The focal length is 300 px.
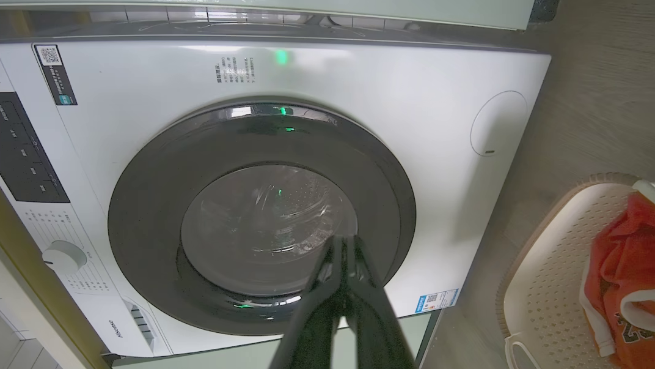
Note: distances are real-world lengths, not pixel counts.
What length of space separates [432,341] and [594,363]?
1.765 feet

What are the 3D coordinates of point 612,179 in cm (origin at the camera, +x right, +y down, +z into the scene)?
(29.4, -0.5, 29.0)

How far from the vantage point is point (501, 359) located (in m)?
0.659

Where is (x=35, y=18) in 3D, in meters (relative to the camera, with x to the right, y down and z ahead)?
(-0.359, -0.204, 0.371)

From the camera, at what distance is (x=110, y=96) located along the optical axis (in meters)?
0.399

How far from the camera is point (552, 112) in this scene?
0.521m

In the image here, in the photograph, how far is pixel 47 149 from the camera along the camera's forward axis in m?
0.419

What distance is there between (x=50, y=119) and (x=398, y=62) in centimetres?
46.9

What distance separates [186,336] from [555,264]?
69.2 cm

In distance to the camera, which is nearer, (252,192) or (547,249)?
(547,249)

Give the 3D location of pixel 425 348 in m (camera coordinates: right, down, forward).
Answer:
(0.273, 0.457, 0.809)

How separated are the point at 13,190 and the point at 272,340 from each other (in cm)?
52.8

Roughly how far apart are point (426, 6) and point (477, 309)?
708 mm

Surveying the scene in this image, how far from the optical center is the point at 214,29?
0.388m

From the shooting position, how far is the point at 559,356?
38.4cm

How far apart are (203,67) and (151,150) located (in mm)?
129

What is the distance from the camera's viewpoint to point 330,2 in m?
0.389

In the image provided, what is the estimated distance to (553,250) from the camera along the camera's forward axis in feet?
1.257

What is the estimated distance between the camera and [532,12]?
42.4 centimetres

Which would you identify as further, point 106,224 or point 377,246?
point 377,246

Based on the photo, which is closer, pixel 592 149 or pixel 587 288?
pixel 587 288
